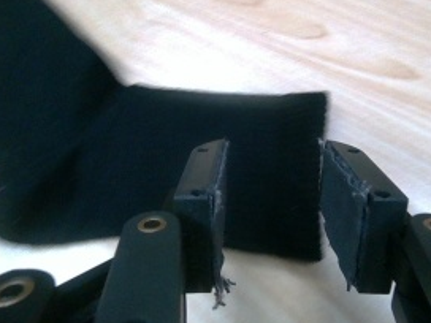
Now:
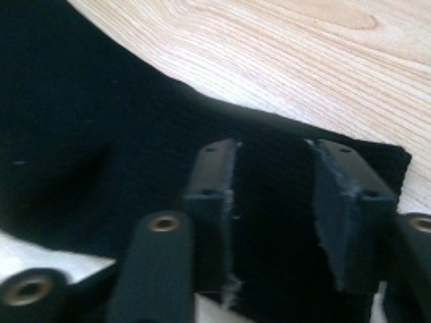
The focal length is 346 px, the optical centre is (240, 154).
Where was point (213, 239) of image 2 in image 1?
on the gripper
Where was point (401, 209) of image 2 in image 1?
hidden
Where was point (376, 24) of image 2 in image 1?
[323, 33]
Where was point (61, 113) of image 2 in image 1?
[21, 129]
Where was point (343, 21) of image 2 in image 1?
[292, 30]
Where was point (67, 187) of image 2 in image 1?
[25, 201]
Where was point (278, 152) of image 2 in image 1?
moved
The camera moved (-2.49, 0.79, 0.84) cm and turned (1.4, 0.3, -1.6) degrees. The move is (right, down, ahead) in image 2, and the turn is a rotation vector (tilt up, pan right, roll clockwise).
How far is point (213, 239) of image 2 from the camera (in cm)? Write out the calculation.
Match in image 1: it moves with the camera, so can't triangulate
Estimated depth ≈ 7.4 cm
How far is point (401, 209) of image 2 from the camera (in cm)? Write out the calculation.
Match in image 1: hidden, so can't triangulate
Estimated depth ≈ 13.0 cm
